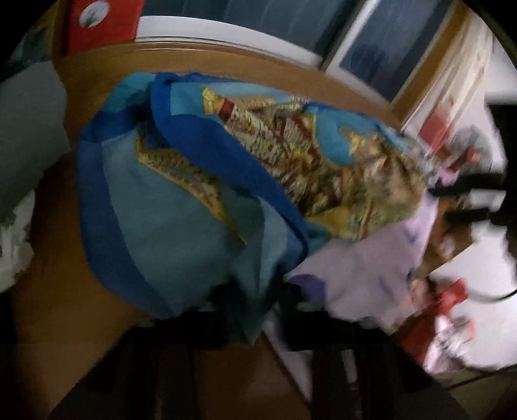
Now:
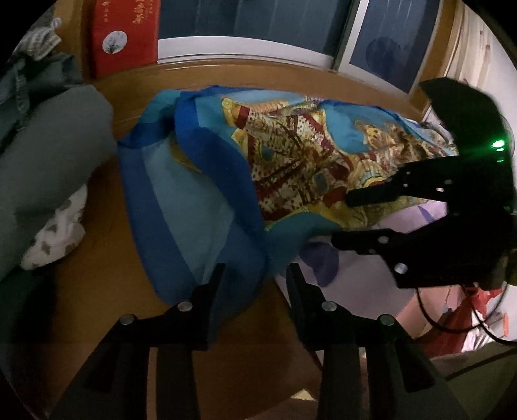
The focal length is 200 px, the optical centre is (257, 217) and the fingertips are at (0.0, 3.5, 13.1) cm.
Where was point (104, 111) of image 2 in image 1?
[58, 99]
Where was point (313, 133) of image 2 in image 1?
[301, 140]
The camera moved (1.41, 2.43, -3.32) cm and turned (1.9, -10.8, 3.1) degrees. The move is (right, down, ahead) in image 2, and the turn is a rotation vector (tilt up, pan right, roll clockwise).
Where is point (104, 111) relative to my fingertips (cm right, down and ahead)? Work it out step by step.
In image 1: (58, 99)
Lens distortion: too large to triangulate
Estimated depth ~ 11.8 cm
Right of the camera ~ -13.5 cm
Down from the camera ~ -9.4 cm
Offset = (right, down, depth) - fingertips = (-13.5, -9.4, 11.8) - (0.0, 3.5, 13.1) = (-13.5, -12.9, -1.3) cm
Between the fingers? no
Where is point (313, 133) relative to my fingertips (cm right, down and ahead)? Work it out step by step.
In image 1: (301, 140)
Lens distortion: too large to triangulate
Estimated depth ~ 26.9 cm
Right of the camera ~ 8.3 cm
Down from the camera ~ -12.5 cm
Offset = (right, down, depth) - fingertips = (8.3, -12.5, 26.9) - (0.0, 3.5, 13.1) = (8.3, -16.0, 13.8) cm
Between the fingers? no
